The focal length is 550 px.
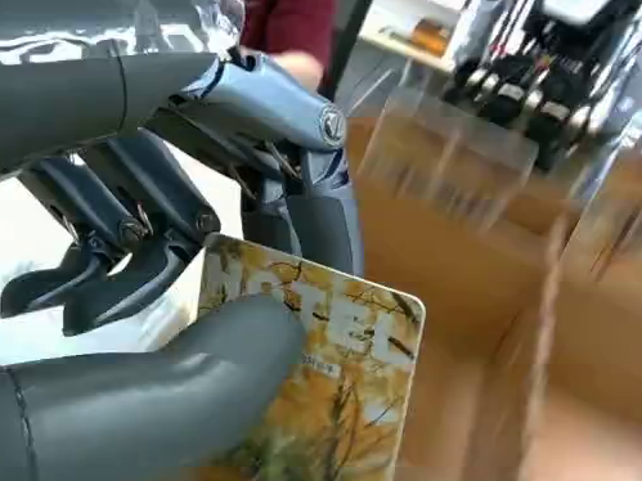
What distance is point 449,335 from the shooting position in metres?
0.273

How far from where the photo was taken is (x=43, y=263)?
27.2cm

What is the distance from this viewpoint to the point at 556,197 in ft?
0.874

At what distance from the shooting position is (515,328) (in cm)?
25.3

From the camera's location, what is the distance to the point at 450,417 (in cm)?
23.3

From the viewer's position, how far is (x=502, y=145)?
0.235 meters

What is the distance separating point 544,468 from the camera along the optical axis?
0.744ft

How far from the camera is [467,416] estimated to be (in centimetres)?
23.5

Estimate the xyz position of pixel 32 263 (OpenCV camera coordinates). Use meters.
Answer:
(-0.145, 0.011, 0.270)
